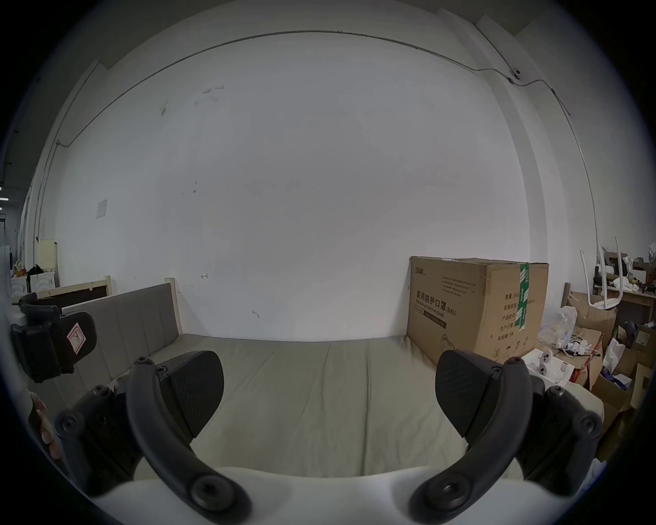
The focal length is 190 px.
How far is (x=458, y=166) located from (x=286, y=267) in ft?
4.424

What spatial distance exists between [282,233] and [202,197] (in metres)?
0.583

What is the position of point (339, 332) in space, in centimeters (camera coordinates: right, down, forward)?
(7.0, 41.1, 110.1)

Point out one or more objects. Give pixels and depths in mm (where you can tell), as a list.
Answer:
- sheet [326,390]: 640 mm
- headboard [143,320]
- box [475,305]: 547 mm

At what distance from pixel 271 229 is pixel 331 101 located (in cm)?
95.8

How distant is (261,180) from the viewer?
1.026 metres

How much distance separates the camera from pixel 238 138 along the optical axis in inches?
39.20

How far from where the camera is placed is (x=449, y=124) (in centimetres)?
102.9

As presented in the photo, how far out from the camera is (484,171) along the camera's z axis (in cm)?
106.4

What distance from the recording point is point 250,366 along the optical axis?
77.7 cm

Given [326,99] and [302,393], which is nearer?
[302,393]

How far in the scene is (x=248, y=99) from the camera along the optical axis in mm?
977

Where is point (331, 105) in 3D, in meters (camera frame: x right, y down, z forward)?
(0.024, -1.039, 1.011)

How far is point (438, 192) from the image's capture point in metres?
1.074

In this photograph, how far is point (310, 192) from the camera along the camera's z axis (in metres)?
1.045

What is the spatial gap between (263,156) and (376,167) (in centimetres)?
67.9

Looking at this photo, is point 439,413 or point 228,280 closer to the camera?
point 439,413

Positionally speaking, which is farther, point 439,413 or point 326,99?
point 326,99
